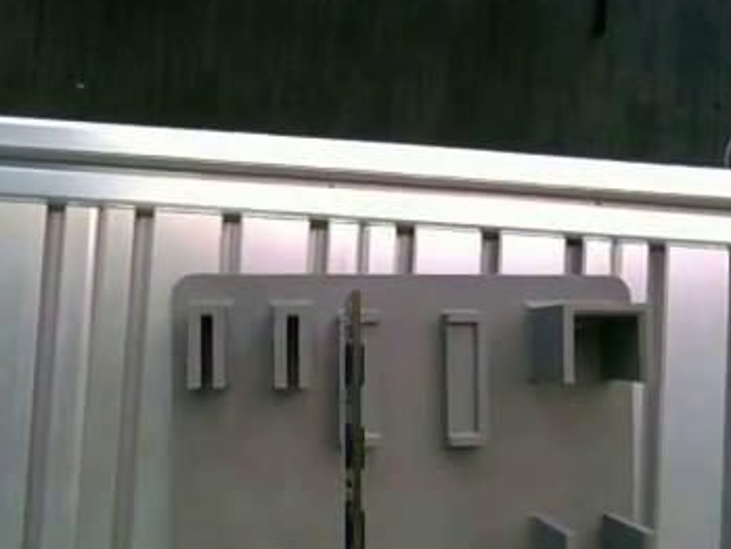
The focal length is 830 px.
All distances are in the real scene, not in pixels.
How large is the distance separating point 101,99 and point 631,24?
78.7 cm

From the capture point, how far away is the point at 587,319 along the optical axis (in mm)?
368

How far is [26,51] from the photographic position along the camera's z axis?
3.773 feet

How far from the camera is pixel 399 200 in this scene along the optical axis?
0.38 meters

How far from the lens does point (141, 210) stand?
0.37 metres

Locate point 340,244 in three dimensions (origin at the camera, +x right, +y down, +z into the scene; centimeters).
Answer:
(-1.2, -1.4, 37.9)

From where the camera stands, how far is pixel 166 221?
368 mm

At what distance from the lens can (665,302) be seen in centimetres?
39.7

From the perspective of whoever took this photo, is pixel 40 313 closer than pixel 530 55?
Yes

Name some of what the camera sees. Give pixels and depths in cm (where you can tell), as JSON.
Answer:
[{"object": "ram", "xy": [355, 413]}, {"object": "grey moulded tray", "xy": [470, 510], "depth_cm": 37.0}]

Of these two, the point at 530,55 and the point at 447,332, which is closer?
the point at 447,332

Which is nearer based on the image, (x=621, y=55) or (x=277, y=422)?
(x=277, y=422)

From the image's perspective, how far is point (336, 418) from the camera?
36.5 centimetres

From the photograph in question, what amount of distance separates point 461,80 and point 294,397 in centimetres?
94.3

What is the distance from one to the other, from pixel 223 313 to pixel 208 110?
88.6cm

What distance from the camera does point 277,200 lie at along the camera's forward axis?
0.38m

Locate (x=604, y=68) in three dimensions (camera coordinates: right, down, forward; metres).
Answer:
(0.350, -0.304, 1.264)

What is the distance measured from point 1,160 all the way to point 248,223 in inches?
4.59
